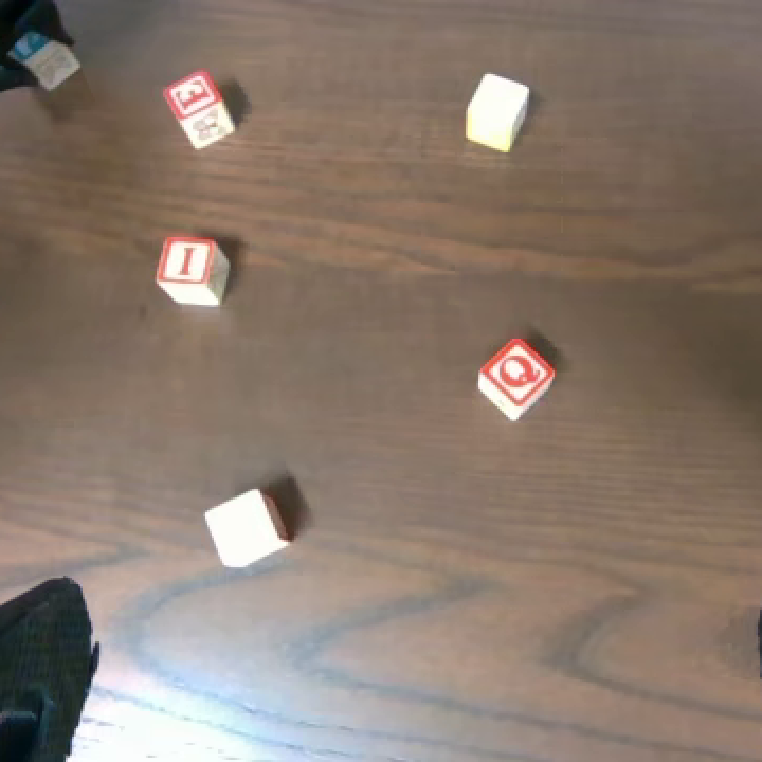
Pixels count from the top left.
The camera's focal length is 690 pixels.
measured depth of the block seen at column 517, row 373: 37.3 centimetres
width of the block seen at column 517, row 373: 3.6 centimetres
